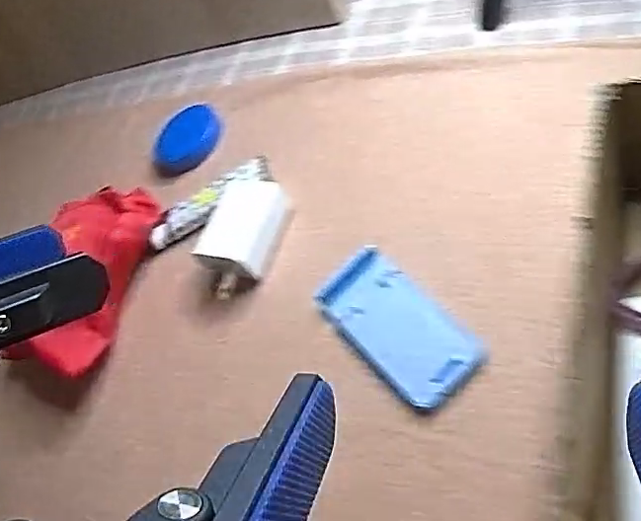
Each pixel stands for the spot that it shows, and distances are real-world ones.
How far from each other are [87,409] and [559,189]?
0.281m

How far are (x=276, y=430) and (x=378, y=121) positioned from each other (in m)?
0.255

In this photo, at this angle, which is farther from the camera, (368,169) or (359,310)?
(368,169)

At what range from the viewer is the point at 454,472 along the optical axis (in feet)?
0.715

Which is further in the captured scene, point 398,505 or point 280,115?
point 280,115

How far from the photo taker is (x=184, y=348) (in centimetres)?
31.5

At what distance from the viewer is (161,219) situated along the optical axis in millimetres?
360

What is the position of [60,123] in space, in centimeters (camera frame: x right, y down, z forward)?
(-25.4, -12.3, 53.6)

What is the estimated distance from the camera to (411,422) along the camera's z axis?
237mm

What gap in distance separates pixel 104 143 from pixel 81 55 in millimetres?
137

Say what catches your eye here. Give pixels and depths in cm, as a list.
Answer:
- white charger (243, 229): 30.4 cm
- blue round lid (188, 137): 39.1 cm
- red cloth (117, 233): 33.4 cm
- light-blue case (401, 325): 25.6 cm

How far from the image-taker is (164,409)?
302 mm

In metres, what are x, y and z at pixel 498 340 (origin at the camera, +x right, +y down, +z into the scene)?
(0.071, 0.033, 0.236)

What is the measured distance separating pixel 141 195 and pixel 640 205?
277 mm

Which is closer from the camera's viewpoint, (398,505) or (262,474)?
(262,474)

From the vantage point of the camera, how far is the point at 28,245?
0.733ft

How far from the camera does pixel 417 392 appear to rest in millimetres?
237

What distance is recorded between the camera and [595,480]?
166mm
